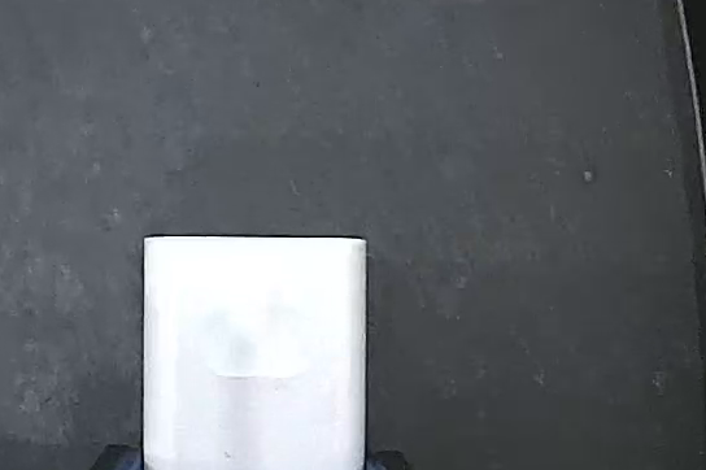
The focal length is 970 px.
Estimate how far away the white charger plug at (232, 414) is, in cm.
15.8
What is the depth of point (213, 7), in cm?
18.2
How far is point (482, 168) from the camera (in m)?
0.18
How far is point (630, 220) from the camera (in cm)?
17.8
